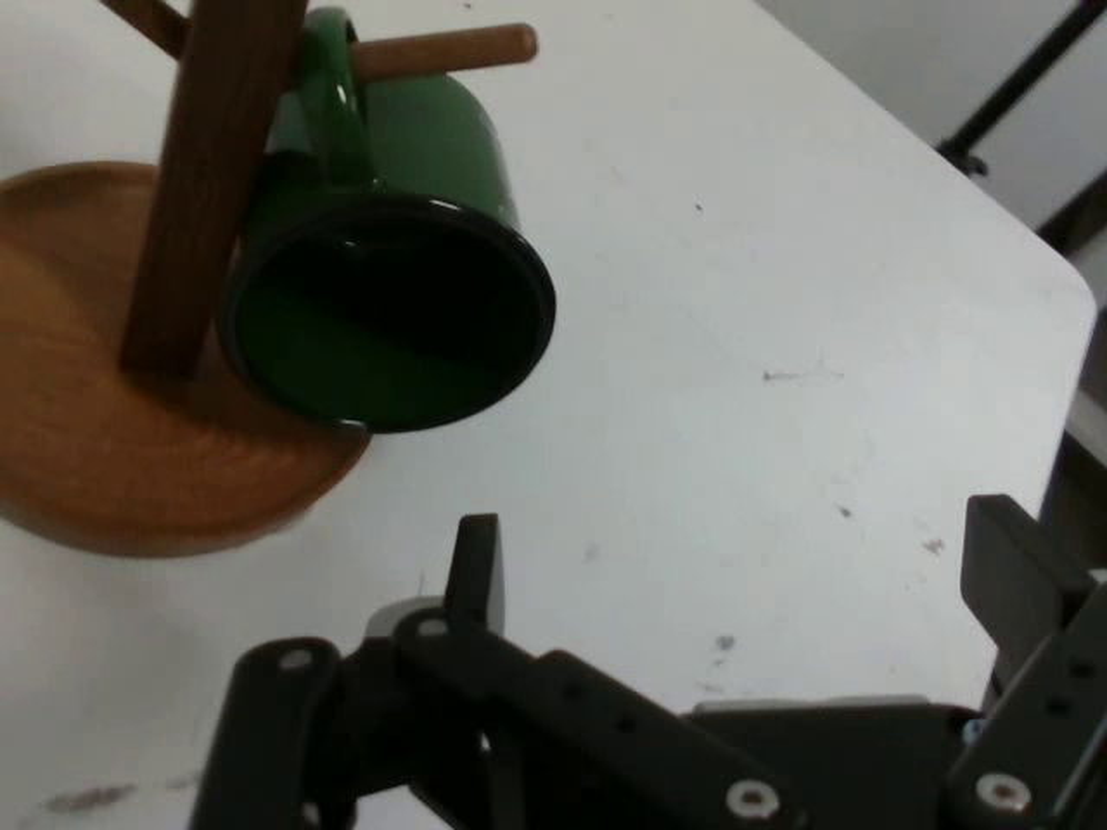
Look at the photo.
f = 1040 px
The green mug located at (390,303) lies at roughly thirty-four centimetres from the camera.
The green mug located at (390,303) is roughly eight centimetres across.
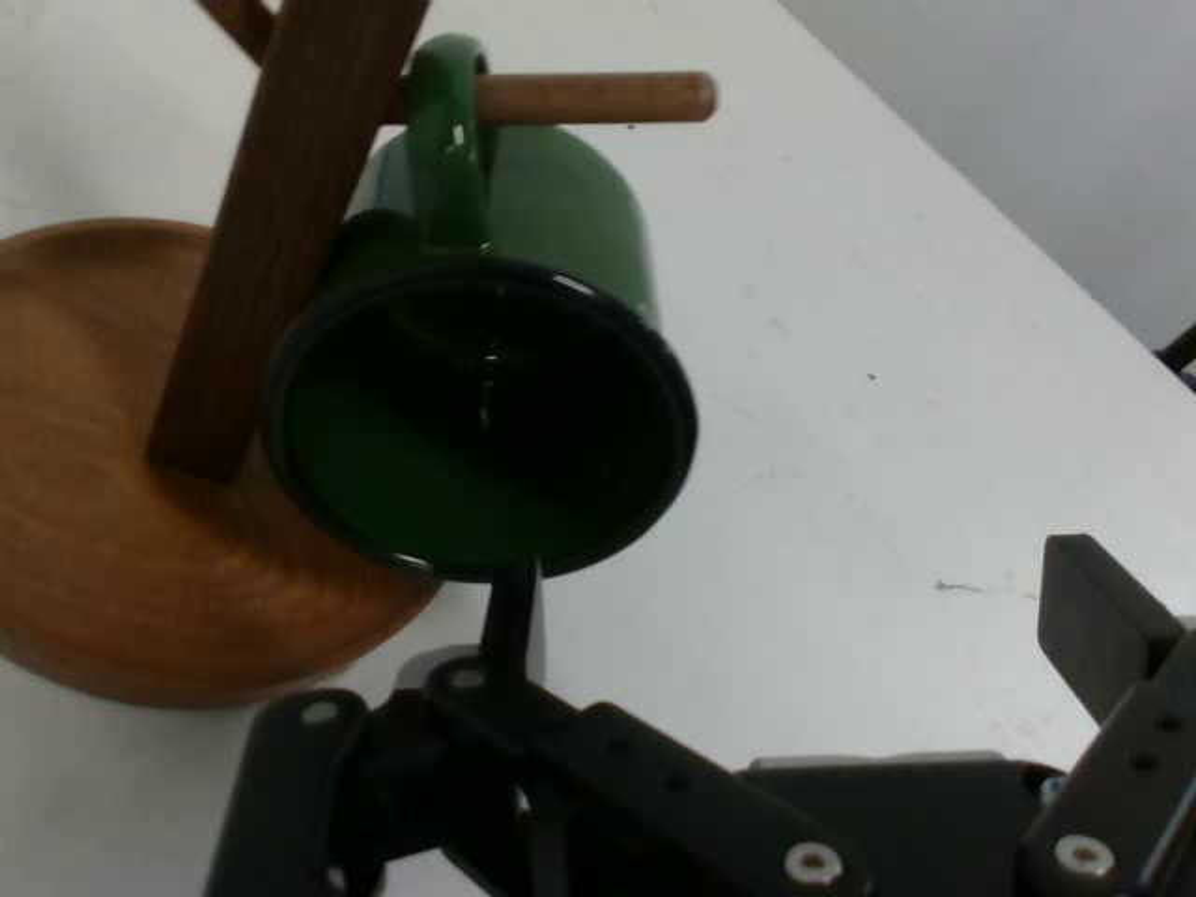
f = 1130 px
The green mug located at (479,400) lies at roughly twenty-nine centimetres from the camera.
